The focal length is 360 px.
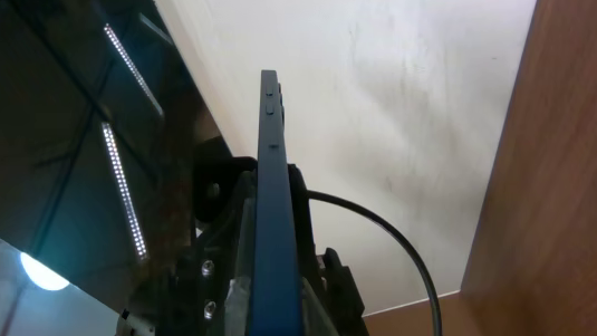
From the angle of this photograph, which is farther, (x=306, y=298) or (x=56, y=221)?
(x=56, y=221)

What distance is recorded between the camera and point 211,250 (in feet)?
0.537

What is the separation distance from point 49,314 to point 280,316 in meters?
1.516

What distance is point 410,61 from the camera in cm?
43.5

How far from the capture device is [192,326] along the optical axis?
167 millimetres

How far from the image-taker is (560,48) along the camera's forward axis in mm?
386

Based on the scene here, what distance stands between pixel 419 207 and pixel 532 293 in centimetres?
21.2

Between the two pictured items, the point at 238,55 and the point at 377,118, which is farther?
the point at 377,118

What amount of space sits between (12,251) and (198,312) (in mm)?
1211

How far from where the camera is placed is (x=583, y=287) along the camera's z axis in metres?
0.461

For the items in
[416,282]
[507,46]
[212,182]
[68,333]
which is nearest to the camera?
[212,182]

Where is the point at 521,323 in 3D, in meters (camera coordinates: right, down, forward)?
(0.391, 0.272, 0.656)

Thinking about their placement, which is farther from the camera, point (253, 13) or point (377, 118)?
point (377, 118)

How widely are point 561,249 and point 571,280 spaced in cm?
4.0

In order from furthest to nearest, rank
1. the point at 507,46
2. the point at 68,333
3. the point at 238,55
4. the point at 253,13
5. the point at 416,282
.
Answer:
the point at 68,333, the point at 416,282, the point at 507,46, the point at 238,55, the point at 253,13

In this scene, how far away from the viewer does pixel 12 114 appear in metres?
0.719

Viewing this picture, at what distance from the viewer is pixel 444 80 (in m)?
0.464

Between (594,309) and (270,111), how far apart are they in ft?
1.697

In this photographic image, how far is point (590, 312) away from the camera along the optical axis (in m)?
0.460

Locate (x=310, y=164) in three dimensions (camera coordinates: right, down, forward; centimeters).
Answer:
(1.8, -0.5, 54.2)

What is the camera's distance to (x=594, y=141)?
37.6 centimetres

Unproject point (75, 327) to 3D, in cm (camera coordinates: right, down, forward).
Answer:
(-81.2, 58.1, 128.2)

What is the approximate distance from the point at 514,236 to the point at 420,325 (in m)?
0.464
